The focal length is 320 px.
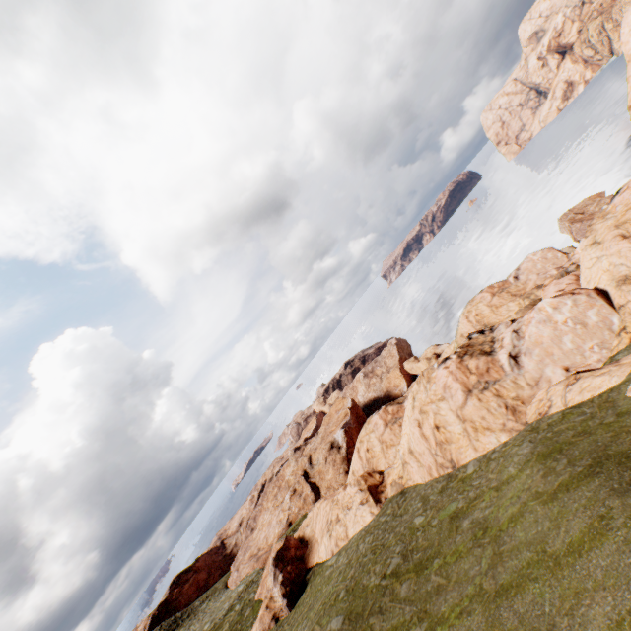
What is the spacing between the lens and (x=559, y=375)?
63.4 feet

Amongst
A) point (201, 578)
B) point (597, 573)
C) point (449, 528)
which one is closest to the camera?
point (597, 573)

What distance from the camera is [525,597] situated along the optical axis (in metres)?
9.55

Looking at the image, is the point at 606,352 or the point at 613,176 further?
the point at 613,176

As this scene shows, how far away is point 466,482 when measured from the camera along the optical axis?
19375mm

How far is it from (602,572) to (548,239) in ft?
240

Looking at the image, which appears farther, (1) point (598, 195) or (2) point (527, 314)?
(1) point (598, 195)

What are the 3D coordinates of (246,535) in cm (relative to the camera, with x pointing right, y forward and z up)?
(-1405, 6469, -4518)

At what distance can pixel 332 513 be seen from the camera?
106 feet

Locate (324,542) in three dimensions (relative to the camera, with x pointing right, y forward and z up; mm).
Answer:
(909, 30609, -22048)

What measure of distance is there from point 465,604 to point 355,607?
7.58 meters

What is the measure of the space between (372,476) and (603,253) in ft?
84.4

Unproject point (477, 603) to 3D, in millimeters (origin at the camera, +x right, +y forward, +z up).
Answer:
(5715, 11117, -10162)

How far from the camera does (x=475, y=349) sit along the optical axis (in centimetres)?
2427

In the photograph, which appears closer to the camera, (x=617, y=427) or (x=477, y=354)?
(x=617, y=427)

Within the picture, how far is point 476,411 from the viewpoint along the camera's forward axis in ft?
72.2

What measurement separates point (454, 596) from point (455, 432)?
1158 cm

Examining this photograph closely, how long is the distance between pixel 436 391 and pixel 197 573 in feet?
240

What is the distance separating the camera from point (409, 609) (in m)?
13.7

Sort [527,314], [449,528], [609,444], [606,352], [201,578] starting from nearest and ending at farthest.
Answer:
[609,444] < [449,528] < [606,352] < [527,314] < [201,578]

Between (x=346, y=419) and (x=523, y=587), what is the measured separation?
50.7 metres

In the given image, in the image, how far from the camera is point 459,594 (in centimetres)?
1236

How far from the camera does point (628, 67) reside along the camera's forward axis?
4972 centimetres
